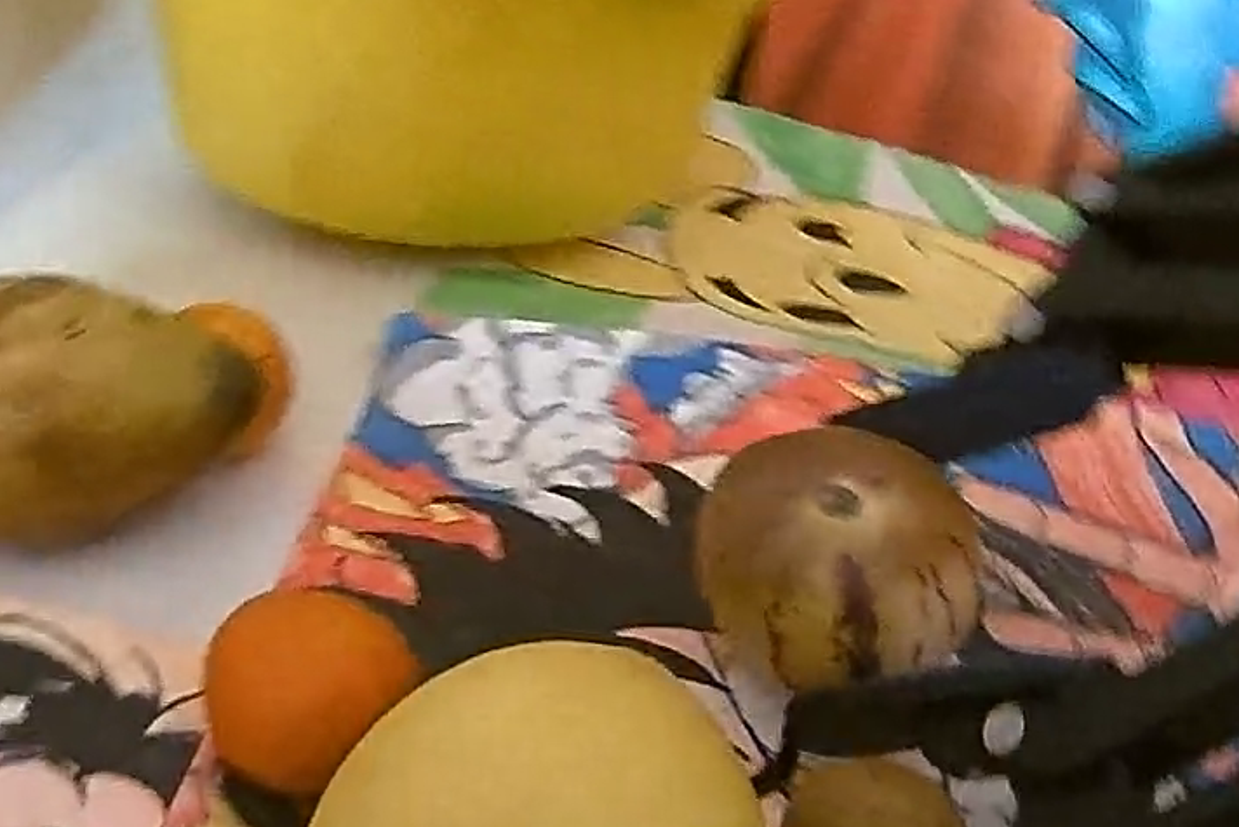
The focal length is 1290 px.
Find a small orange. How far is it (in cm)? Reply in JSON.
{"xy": [301, 674], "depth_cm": 18.8}
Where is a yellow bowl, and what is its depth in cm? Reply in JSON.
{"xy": [348, 84], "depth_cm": 31.9}
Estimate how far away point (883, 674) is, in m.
0.200
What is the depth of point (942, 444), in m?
0.218
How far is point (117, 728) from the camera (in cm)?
20.3
